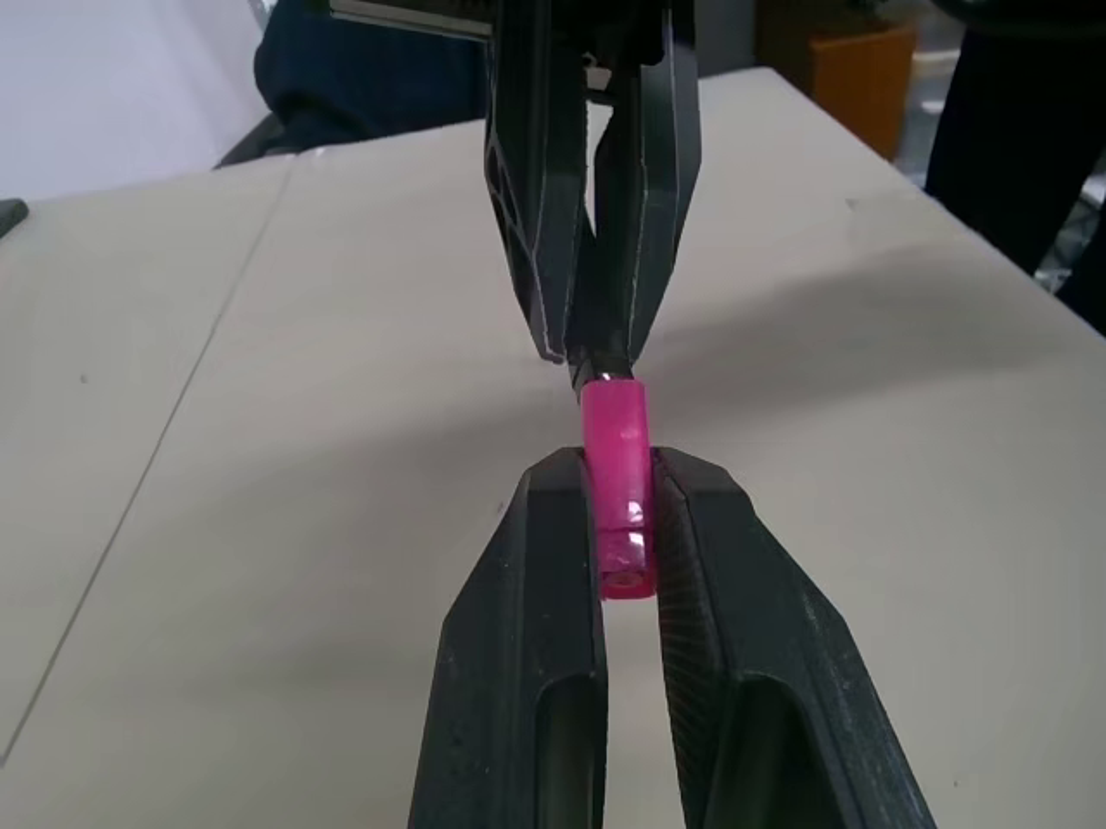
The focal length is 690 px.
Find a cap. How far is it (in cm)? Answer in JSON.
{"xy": [616, 486], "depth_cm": 9.1}
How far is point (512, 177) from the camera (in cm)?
10.7
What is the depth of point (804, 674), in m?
0.061
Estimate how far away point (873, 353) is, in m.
0.274
